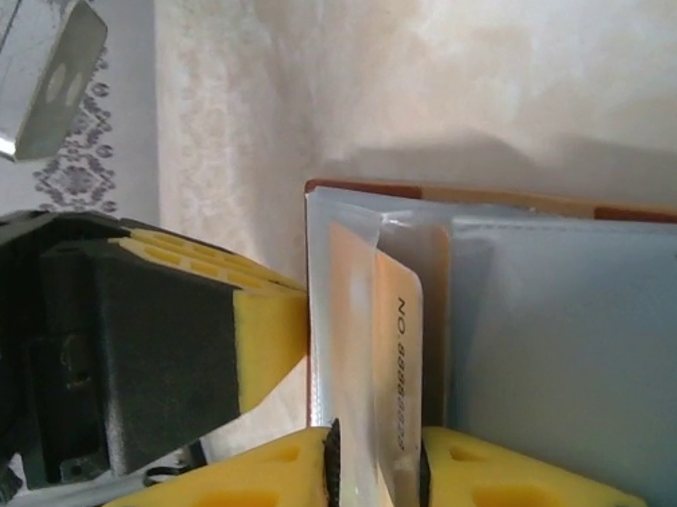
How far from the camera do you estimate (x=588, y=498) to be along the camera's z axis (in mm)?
63

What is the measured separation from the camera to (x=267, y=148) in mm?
209

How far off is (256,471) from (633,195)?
0.210 feet

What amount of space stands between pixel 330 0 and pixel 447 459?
0.124 metres

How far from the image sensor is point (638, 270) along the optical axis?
0.210 ft

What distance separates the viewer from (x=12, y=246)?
124 mm

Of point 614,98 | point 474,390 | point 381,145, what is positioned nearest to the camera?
point 614,98

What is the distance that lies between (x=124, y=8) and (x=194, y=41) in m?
0.232

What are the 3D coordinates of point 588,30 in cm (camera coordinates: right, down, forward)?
(3.6, -3.2, 7.3)

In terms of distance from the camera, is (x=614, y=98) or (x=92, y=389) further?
(x=92, y=389)

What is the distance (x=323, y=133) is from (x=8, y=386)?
10.2 cm

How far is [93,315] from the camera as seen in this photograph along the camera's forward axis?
5.20 inches

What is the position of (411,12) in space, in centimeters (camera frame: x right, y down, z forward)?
(1.6, -5.2, 11.2)

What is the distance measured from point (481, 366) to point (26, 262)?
0.108m

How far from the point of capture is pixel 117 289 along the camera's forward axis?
0.424 feet

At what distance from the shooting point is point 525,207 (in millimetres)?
86

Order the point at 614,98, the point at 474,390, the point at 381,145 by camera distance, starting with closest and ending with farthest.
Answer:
the point at 614,98 → the point at 474,390 → the point at 381,145

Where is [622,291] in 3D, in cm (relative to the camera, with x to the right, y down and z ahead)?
(3.7, 0.5, 6.6)

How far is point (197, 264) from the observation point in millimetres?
156

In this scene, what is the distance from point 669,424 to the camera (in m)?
0.062

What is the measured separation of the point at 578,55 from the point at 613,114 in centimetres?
1.1

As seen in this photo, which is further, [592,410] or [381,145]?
[381,145]

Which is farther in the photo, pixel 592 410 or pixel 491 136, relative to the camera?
pixel 491 136
